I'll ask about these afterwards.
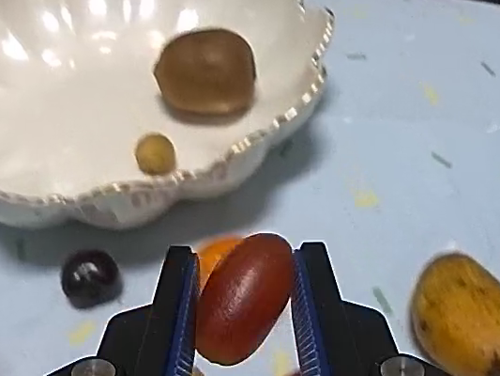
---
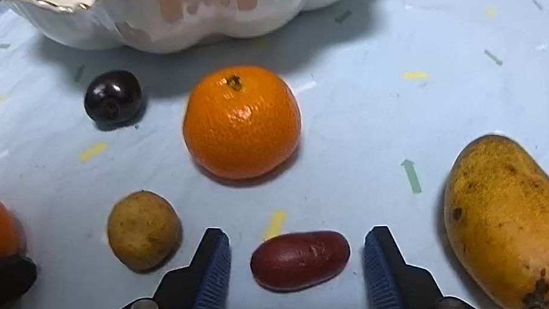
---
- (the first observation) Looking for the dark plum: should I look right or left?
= left
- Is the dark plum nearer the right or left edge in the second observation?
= left
